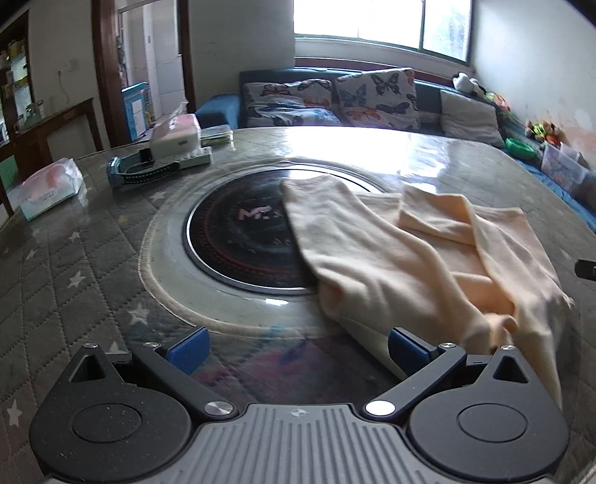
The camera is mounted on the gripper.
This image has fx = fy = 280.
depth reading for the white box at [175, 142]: 409 millimeters.
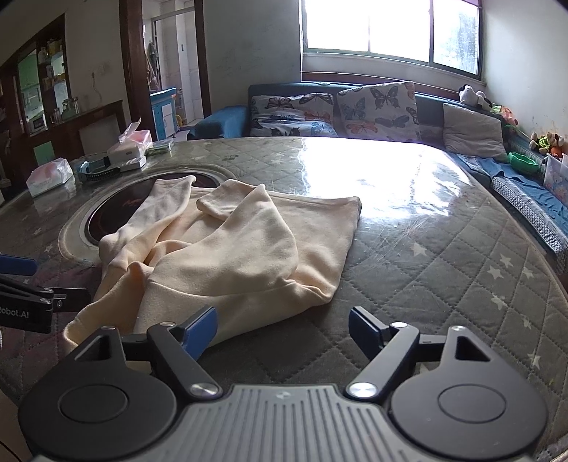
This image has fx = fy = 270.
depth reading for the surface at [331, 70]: 2442 millimeters.
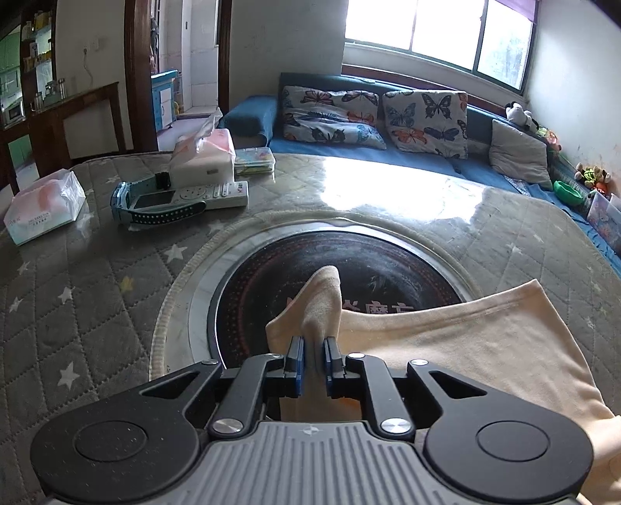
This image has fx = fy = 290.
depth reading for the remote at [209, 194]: 342 millimeters.
